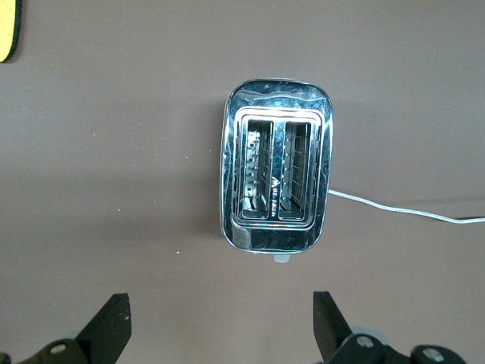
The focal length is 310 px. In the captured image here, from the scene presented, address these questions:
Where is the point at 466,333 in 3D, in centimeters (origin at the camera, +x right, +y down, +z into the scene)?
(49.5, 33.5, 67.8)

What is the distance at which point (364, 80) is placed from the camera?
1.952 ft

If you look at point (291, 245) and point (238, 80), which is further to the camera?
point (238, 80)

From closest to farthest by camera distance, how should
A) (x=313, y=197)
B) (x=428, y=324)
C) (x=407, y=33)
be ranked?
(x=313, y=197) → (x=407, y=33) → (x=428, y=324)

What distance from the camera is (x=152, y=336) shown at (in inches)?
26.06

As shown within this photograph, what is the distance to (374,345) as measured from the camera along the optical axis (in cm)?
10.1

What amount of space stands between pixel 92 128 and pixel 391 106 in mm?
581

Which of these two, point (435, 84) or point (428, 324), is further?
point (428, 324)

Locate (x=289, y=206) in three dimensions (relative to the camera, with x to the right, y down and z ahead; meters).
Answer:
(0.077, 0.042, 0.509)

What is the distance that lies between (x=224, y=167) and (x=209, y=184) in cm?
18.8

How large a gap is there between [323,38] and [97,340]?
1.992ft

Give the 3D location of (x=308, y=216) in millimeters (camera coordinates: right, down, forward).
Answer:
(96, 50, 454)

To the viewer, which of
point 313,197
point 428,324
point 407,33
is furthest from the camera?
point 428,324

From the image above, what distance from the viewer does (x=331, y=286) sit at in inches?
25.80

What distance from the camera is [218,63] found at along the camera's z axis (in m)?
0.584

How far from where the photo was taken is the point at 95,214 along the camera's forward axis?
61.8 cm

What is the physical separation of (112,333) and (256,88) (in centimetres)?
35.3

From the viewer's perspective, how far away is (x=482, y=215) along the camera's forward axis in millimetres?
639

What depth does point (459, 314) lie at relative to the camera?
67.1cm

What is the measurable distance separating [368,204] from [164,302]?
0.471 meters

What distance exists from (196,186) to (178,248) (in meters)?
0.134

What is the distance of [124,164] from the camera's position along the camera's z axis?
60.6 centimetres

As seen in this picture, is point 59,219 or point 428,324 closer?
point 59,219
